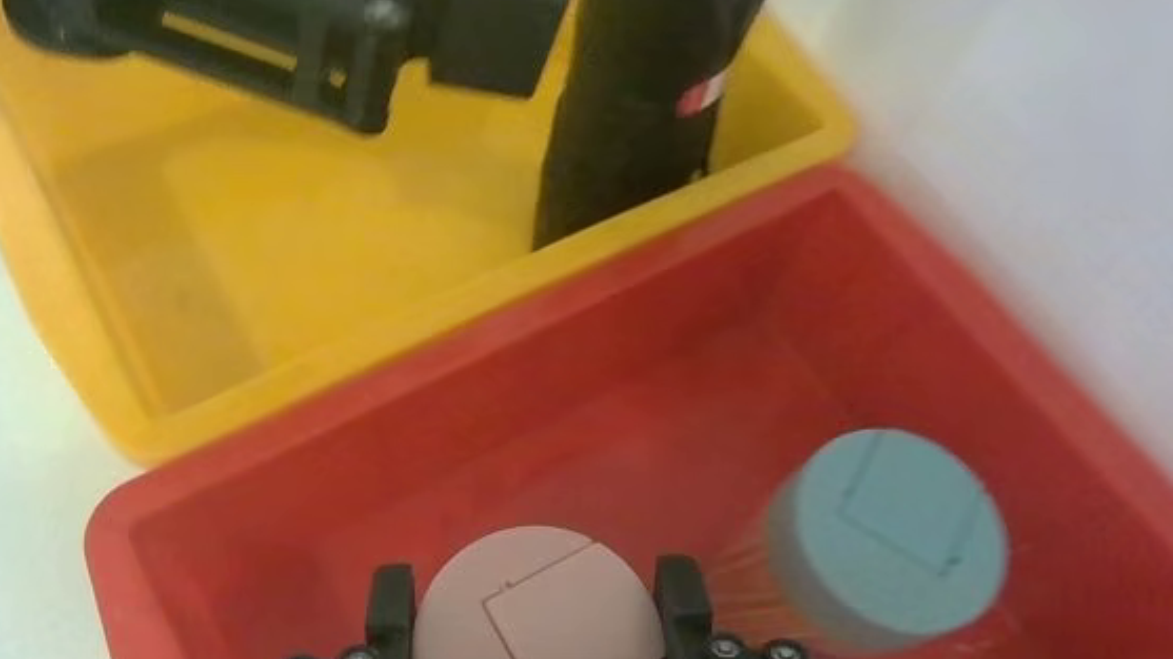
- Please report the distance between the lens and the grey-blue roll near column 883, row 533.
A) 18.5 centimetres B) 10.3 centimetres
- A
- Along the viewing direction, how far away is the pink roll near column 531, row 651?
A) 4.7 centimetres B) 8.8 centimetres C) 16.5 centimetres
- C
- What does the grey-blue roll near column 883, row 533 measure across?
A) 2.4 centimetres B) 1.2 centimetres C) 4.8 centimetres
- C
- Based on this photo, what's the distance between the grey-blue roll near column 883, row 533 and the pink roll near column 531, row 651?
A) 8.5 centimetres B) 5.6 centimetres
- A
